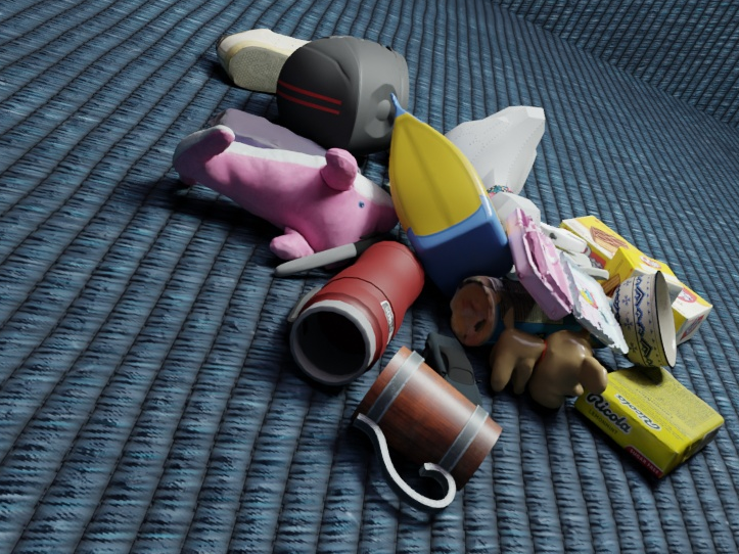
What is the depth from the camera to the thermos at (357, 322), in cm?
92.3
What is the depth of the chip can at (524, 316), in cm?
110.5
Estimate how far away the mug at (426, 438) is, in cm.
80.1
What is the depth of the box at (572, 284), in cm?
105.5
